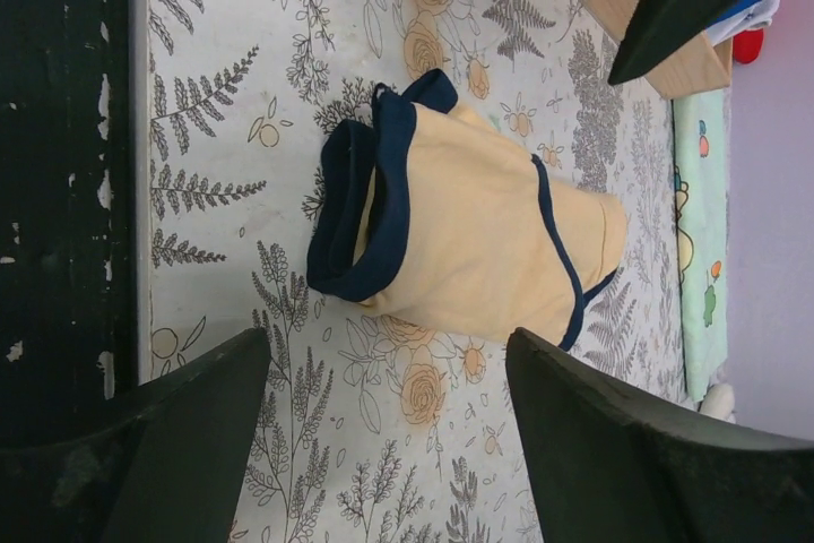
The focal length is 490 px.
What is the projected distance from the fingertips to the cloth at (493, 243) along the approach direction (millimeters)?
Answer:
61 mm
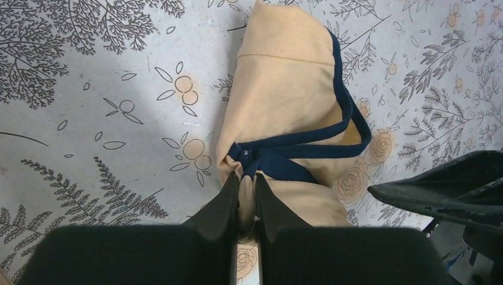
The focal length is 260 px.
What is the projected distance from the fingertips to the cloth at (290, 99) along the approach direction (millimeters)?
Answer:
32 mm
